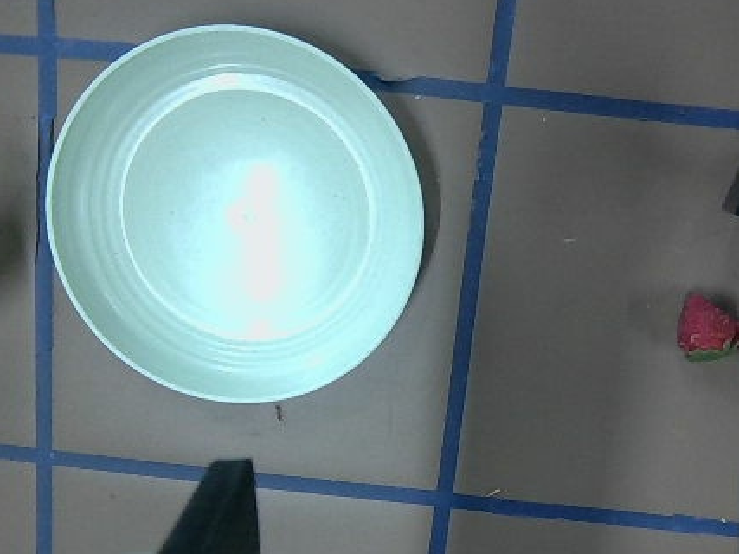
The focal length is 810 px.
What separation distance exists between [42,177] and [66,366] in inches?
4.30

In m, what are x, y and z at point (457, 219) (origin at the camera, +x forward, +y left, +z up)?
(0.443, -0.049, 0.032)

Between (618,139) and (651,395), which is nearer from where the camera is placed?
(618,139)

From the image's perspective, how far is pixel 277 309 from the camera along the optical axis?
45.8 cm

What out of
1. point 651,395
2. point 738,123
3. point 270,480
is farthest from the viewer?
point 270,480

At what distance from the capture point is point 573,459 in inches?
18.42

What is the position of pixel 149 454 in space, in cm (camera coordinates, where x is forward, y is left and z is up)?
(49.4, 13.0, -10.5)

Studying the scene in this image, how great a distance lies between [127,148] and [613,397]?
11.92 inches

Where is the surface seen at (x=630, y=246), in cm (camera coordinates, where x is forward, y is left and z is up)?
(43.7, -14.4, 1.7)

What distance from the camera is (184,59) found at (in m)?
0.424

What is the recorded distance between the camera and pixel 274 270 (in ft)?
1.489

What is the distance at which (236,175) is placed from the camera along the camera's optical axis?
1.460ft

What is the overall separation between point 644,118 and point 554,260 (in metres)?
0.090

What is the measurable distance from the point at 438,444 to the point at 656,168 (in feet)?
0.656

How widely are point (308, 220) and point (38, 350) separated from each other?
17.8 cm

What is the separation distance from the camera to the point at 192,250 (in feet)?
1.495

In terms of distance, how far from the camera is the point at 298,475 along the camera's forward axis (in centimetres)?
48.7

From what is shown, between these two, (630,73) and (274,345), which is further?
(274,345)

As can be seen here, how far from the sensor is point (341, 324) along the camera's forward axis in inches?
17.76

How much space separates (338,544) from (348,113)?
25.8 cm

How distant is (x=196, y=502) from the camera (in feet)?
0.418

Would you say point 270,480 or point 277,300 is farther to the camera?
point 270,480

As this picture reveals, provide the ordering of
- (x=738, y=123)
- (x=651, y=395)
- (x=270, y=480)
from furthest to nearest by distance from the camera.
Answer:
(x=270, y=480) > (x=651, y=395) > (x=738, y=123)
